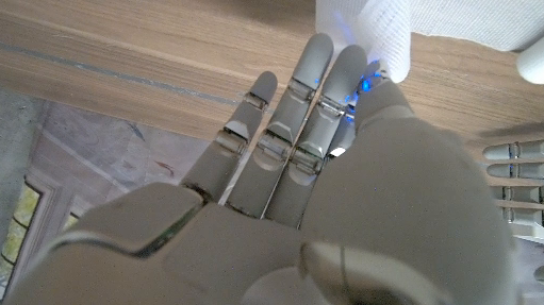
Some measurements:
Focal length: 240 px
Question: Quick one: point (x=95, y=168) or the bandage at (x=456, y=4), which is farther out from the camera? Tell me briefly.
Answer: I think point (x=95, y=168).

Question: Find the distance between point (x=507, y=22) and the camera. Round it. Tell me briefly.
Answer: Depth: 0.14 metres.

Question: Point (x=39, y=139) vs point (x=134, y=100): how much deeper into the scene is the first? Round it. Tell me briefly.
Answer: Point (x=39, y=139) sits 0.17 metres further back.

